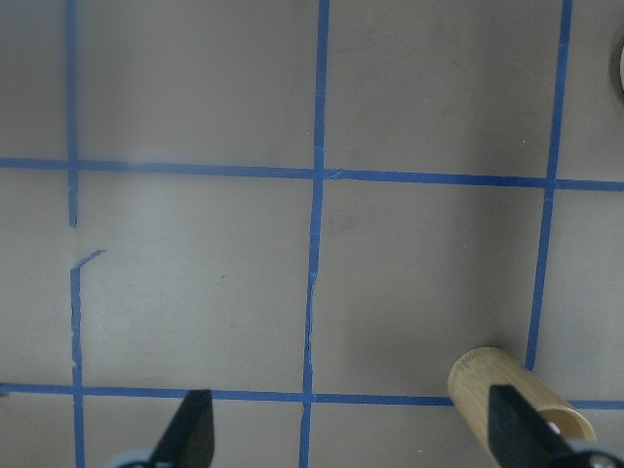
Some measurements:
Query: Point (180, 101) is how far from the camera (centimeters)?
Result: about 44.5cm
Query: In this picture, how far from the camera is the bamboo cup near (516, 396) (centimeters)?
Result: about 13.4cm
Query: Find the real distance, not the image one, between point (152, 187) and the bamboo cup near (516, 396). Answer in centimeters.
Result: about 40.4cm
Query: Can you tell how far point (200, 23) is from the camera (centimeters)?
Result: about 43.6cm
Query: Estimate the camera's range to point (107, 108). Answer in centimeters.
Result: about 44.5cm
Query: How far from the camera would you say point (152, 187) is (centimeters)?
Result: about 45.6cm
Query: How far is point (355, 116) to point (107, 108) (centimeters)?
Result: about 24.5cm
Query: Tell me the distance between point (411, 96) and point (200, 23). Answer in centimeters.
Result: about 21.8cm
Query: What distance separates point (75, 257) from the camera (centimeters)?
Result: about 46.4cm
